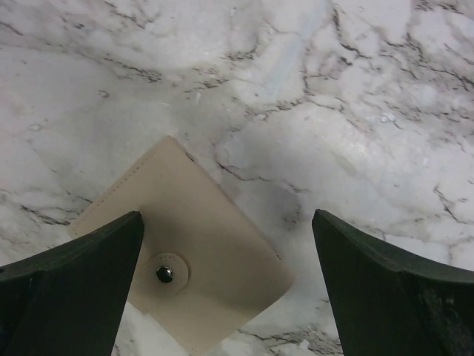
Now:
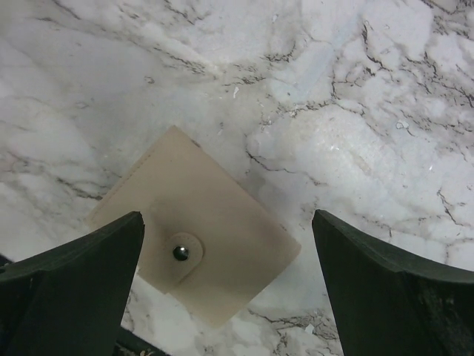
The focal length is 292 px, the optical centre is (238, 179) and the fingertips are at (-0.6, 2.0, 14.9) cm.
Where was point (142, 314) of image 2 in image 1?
[126, 339]
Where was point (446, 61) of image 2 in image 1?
[433, 41]
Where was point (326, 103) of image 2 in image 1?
[300, 101]
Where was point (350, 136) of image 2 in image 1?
[330, 136]
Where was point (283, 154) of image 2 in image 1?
[257, 162]
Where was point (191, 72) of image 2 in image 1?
[147, 81]
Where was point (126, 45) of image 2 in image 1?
[74, 58]
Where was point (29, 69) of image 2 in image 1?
out of view
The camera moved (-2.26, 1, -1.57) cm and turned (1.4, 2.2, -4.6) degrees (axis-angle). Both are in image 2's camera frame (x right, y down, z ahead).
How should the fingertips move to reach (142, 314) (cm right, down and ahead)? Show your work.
In image 1: (126, 339)
Lens distortion: small
With the camera's turn undone = (126, 339) rotated by (-1.4, -2.2, 4.6) degrees = (98, 341)
Disparity in x = 98 - 142 = -44 px
Pixels from centre = 98 - 238 = -140 px
Depth = (focal length * move right - pixels from centre * move ahead) / disparity = (292 * (-2.26) - (-140) * (-1.57)) / (-44) = (-659.92 - 219.8) / (-44) = -879.72 / (-44) = 20.0 cm
Right of the camera ~ -6.7 cm
Down from the camera ~ 9.4 cm
Offset = (right, down, depth) - fingertips = (-6.7, 9.4, 20.0) - (-0.6, 2.0, 14.9) = (-6.1, 7.4, 5.1) cm
Would closing now pinch that exact spot? no
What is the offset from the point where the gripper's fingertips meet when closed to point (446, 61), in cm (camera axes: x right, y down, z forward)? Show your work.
In image 1: (433, 41)
Lens distortion: small
With the camera's turn undone = (433, 41) rotated by (-1.4, -2.2, 4.6) degrees = (425, 68)
Disparity in x = 425 - 446 = -21 px
Pixels from centre = 425 - 238 = 187 px
Depth = (focal length * move right - pixels from centre * move ahead) / disparity = (292 * (-2.26) - 187 * (-1.57)) / (-21) = (-659.92 - (-293.59)) / (-21) = -366.33 / (-21) = 17.4 cm
Right of the camera ~ 12.6 cm
Down from the camera ~ -7.1 cm
Offset = (right, down, depth) - fingertips = (12.6, -7.1, 17.4) - (-0.6, 2.0, 14.9) = (13.2, -9.1, 2.5) cm
Would closing now pinch that exact spot? no
